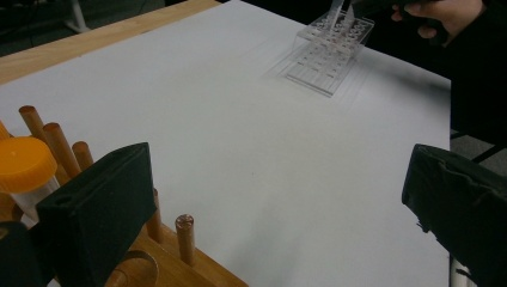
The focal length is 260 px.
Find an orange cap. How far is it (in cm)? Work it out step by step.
Location: (26, 160)
Opposite edges: (28, 138), (28, 190)
Span in pixels = 190 - 138 = 52 px
Real span ≈ 2.1 cm
Distance = focal length * real span / span in pixels = 260 * 2.1 / 52 = 10.5 cm
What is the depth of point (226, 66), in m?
0.407
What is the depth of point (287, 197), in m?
0.254
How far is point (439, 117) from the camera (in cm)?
39.8
